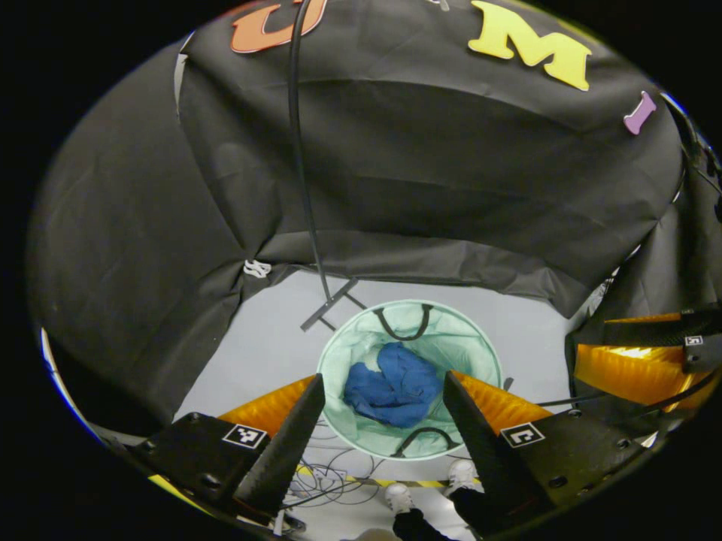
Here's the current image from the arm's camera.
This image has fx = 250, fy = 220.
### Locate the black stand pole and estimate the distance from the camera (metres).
(301, 173), 0.444 m

